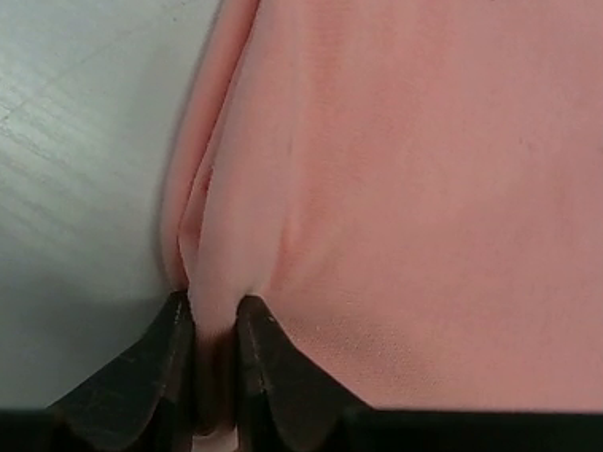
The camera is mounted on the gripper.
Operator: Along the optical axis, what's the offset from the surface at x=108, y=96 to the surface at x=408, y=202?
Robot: Looks like 39 millimeters.
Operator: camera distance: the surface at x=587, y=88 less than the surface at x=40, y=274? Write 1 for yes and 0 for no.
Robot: 0
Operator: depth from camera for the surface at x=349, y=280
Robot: I'd say 165 millimeters.
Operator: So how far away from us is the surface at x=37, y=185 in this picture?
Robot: Maybe 128 millimeters.
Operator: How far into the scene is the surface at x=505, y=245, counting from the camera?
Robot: Maybe 196 millimeters.
